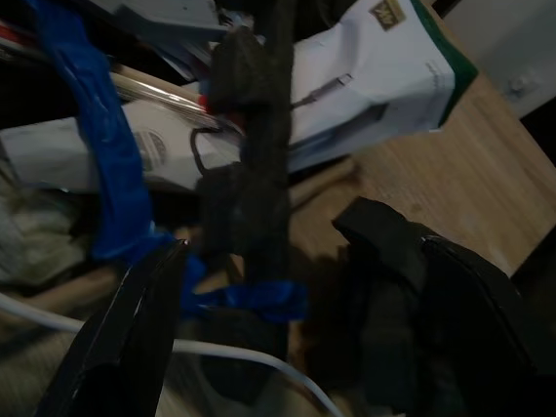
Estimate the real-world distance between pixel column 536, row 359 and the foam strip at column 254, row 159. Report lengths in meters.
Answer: It's about 0.113 meters.
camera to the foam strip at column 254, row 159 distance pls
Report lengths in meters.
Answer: Maybe 0.157 meters.
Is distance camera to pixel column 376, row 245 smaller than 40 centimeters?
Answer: yes
